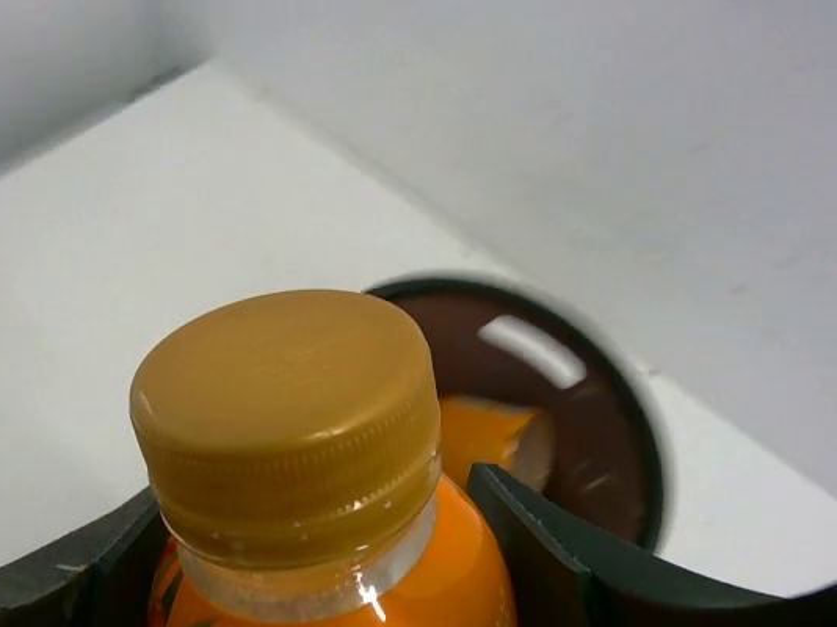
Is the yellow cap at (284,411) closer to the image's left edge than to its right edge? Return JSON.
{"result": "yes"}
If you convert top-origin pixel y to y-up coordinates using y' = height - y, which has the larger y', the yellow cap at (284,411) or the orange bottle at (329,615)? Return JSON.
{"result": "the yellow cap"}
Say someone nudges the yellow cap at (284,411) straight toward the middle of the picture. Would it slide right or left? Return JSON.
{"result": "right"}
